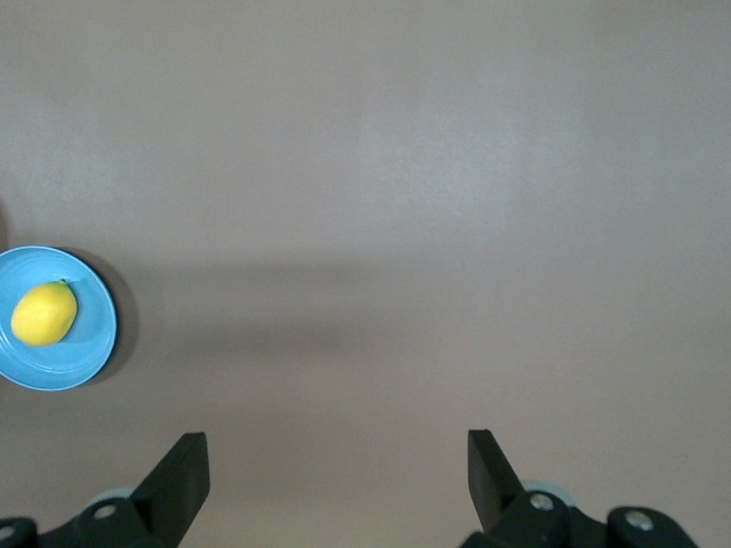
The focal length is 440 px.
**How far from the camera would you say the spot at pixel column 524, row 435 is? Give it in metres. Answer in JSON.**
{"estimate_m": 0.611}

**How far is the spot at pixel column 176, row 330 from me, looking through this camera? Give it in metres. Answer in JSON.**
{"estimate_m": 0.606}

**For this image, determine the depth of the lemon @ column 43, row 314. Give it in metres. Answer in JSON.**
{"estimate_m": 0.545}

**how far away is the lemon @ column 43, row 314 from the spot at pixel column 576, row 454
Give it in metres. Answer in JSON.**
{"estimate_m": 0.727}

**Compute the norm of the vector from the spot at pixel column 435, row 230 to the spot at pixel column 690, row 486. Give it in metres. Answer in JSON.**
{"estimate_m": 0.510}

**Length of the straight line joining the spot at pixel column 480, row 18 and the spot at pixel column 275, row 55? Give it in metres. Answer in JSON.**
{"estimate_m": 0.257}

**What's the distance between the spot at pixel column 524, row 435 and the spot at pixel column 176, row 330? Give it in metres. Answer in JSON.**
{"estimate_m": 0.503}

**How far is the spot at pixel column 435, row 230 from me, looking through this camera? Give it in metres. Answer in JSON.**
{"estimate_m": 0.576}

